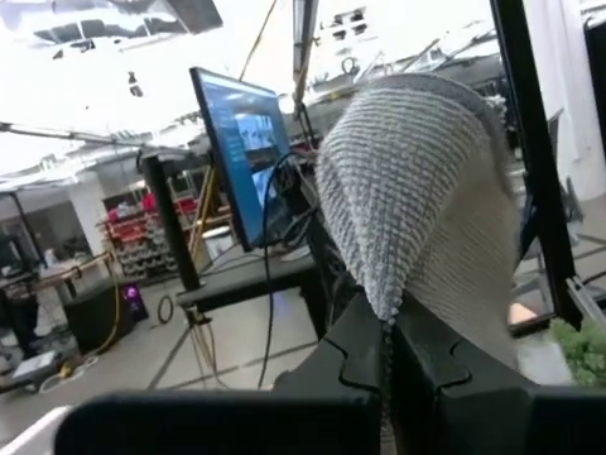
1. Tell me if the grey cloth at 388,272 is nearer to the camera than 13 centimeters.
Yep
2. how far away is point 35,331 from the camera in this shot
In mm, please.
4012 millimeters
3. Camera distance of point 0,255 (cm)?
349.1 centimeters
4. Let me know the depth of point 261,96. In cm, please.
132.3 centimeters
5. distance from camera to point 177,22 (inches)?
140.3 inches
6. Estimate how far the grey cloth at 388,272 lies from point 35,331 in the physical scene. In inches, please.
186.6 inches
